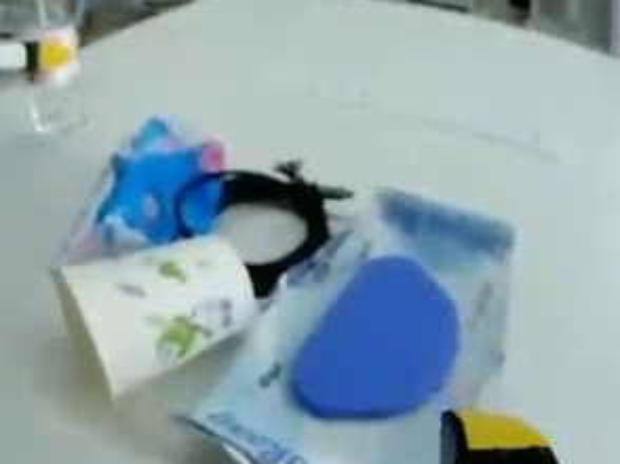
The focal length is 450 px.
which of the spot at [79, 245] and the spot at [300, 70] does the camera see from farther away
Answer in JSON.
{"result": "spot at [300, 70]"}
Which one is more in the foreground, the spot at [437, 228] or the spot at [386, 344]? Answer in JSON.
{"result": "spot at [386, 344]"}
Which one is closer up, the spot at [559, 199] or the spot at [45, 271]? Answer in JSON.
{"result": "spot at [45, 271]"}
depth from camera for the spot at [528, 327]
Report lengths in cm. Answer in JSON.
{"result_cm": 24.6}
